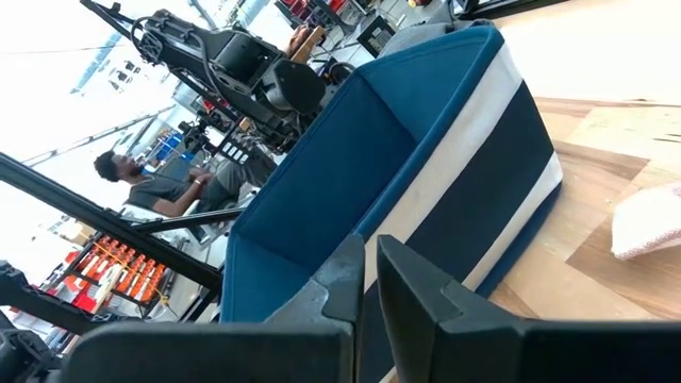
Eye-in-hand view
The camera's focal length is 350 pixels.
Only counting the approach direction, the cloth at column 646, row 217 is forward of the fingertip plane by 3.2 inches.
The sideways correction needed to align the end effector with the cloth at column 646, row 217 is 6.5 inches to the right.
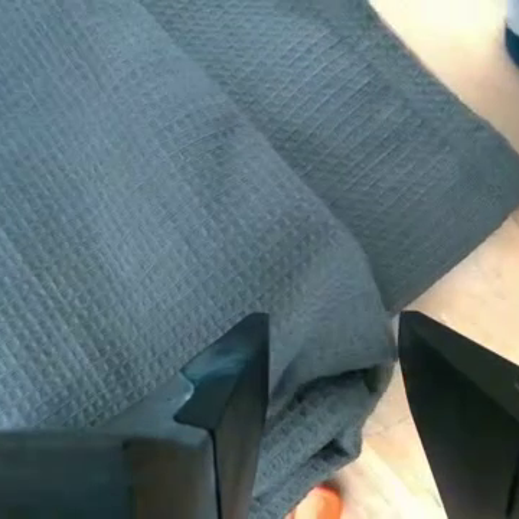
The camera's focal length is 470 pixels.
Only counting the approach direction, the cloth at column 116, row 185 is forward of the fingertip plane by 2.1 inches.
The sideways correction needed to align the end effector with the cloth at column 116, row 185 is 2.6 inches to the left.
